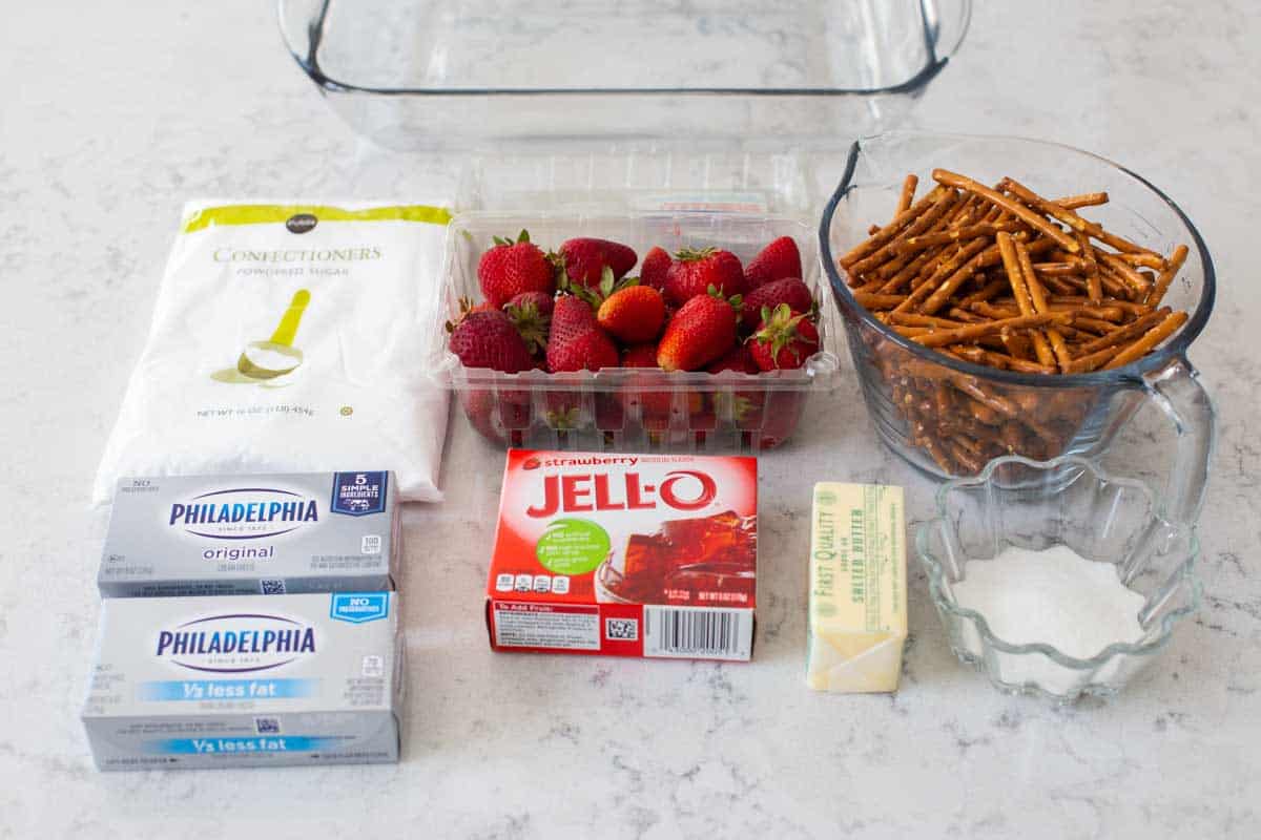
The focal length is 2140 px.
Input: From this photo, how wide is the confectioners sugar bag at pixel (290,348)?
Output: about 16.4 cm
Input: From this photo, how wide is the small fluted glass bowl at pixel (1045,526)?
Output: about 12.2 cm
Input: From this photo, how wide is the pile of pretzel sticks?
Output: about 14.0 cm
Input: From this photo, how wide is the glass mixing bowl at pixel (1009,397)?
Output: about 19.6 cm
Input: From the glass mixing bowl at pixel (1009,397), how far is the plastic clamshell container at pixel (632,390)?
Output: about 16.3 cm
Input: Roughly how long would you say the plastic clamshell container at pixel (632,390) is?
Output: about 17.9 cm
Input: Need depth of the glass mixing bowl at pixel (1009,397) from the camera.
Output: about 88.7 cm
